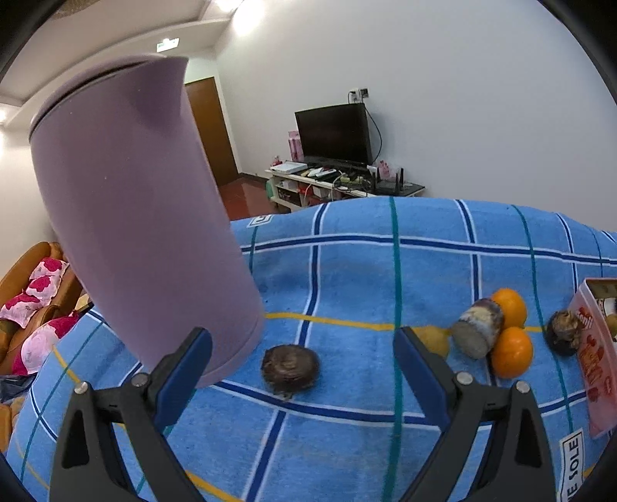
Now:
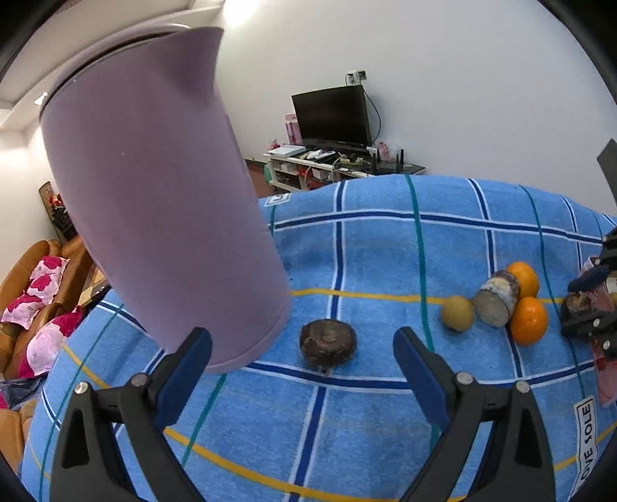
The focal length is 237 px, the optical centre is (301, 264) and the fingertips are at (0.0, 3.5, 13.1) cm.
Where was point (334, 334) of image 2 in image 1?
[295, 361]
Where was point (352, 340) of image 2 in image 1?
[313, 367]
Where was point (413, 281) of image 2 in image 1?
[389, 309]
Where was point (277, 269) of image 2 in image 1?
[249, 291]
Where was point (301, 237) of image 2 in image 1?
[279, 259]
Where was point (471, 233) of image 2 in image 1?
[455, 258]
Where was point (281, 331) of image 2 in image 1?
[250, 353]
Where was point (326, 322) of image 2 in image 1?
[289, 348]
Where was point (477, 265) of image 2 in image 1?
[460, 291]
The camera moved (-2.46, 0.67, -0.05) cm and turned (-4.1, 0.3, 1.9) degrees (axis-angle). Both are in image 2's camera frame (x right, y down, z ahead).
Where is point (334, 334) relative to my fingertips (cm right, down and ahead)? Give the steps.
Match in image 1: (295, 361)
Lens distortion: small
Corrected for the turn = (295, 361) rotated by (4.1, -0.3, -1.9) degrees = (297, 342)
Shift in x = 297 - 334 = -37 px
Pixels from centre = 297 - 301 = -4 px
Depth = (focal length * move right - pixels from centre * move ahead) / shift = (237 * (-2.46) - (-4) * (-0.05)) / (-37) = (-583.02 - 0.2) / (-37) = -583.22 / (-37) = 15.8 cm
Right of the camera ~ 2.3 cm
Down from the camera ~ 4.9 cm
Offset = (right, down, depth) - fingertips = (2.3, 4.9, 15.8) - (0.0, 3.5, 13.1) = (2.3, 1.4, 2.7) cm
Is that point where the fingertips would close? no
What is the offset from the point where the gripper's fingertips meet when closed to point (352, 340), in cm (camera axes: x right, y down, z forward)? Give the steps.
Match in image 1: (313, 367)
Lens distortion: small
Corrected for the turn = (313, 367) rotated by (4.1, -0.3, -1.9) degrees = (314, 347)
Shift in x = 314 - 352 = -38 px
Pixels from centre = 314 - 301 = 13 px
Depth = (focal length * move right - pixels from centre * move ahead) / shift = (237 * (-2.46) - 13 * (-0.05)) / (-38) = (-583.02 - (-0.65)) / (-38) = -582.37 / (-38) = 15.3 cm
Right of the camera ~ 3.5 cm
Down from the camera ~ 5.2 cm
Offset = (right, down, depth) - fingertips = (3.5, 5.2, 15.3) - (0.0, 3.5, 13.1) = (3.5, 1.7, 2.2) cm
Is that point where the fingertips would close? no
